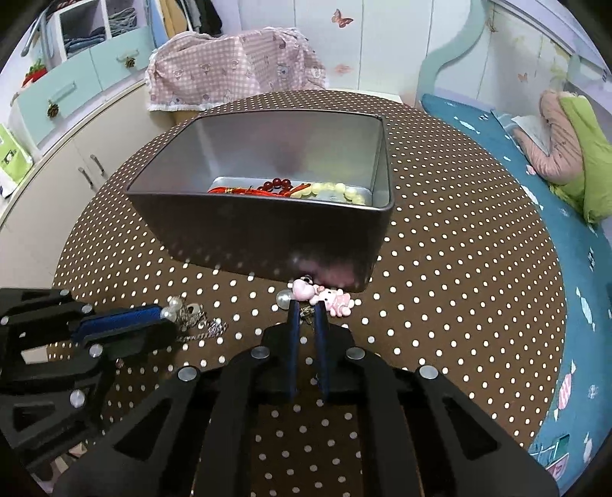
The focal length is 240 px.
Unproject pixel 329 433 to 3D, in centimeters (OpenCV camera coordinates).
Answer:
(1.2, 9.3, 9.2)

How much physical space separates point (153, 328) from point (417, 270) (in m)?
0.159

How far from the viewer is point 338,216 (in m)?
0.089

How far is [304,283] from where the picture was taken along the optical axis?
0.130m

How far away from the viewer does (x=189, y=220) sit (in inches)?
4.31

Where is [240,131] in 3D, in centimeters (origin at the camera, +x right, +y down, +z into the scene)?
(-5.0, -9.0, 16.1)

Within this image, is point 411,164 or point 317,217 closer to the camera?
point 317,217

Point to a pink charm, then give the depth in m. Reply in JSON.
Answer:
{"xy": [339, 300], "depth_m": 0.131}

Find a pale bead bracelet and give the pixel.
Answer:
[333, 189]

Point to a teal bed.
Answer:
(577, 261)

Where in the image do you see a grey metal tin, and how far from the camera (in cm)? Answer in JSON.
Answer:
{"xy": [268, 237], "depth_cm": 10.9}

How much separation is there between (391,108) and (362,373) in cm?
36.8

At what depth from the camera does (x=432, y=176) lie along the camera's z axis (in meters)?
0.200

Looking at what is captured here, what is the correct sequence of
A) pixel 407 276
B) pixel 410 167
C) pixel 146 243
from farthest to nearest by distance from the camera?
pixel 410 167, pixel 146 243, pixel 407 276

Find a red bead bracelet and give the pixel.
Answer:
[277,185]

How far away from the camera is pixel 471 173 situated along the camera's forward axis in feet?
0.674

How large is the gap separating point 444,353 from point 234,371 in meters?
0.114

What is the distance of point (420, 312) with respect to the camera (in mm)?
127

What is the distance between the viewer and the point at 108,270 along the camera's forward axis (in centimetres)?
15.5

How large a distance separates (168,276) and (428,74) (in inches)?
62.98

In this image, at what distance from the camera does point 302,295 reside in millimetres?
129

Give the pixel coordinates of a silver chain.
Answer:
[191,315]

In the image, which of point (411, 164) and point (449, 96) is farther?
point (449, 96)
